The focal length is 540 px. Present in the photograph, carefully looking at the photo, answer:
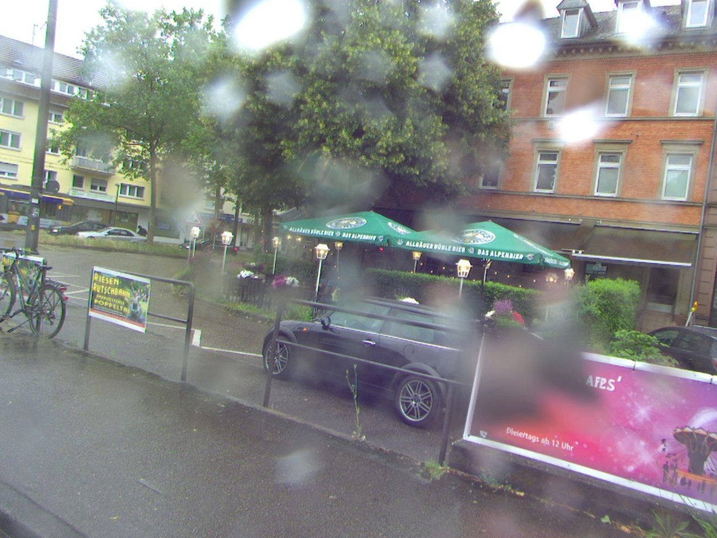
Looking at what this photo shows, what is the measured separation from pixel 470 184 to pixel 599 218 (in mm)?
6551

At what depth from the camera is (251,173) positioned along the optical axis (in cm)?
2171

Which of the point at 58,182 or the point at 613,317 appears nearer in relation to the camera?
the point at 613,317

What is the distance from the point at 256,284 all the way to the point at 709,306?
17.7m

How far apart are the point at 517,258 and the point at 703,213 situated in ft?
43.8

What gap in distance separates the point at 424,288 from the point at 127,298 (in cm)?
1446

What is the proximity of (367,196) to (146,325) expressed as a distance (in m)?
18.7

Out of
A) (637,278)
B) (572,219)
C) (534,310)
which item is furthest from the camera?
(572,219)

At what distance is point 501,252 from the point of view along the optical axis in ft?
42.4

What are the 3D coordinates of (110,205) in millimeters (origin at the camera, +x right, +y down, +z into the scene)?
(-24720, -6138, 56835)

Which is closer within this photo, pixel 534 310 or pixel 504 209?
pixel 534 310

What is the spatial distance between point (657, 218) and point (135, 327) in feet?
71.9

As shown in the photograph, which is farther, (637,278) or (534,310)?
(637,278)

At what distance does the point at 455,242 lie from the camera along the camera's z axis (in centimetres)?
1370

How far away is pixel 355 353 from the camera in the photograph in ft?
23.8

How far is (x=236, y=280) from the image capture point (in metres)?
19.2

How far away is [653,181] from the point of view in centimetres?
2214

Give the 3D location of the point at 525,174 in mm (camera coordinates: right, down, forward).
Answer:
(8023, -4343, 25294)

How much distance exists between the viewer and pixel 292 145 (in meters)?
19.2

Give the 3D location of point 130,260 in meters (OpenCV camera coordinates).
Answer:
(-12.04, -0.43, 30.01)

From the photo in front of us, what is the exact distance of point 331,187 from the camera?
19132mm

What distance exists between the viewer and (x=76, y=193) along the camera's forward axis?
5373cm

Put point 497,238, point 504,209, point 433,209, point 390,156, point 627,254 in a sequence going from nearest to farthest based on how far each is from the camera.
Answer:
point 497,238 < point 390,156 < point 627,254 < point 504,209 < point 433,209
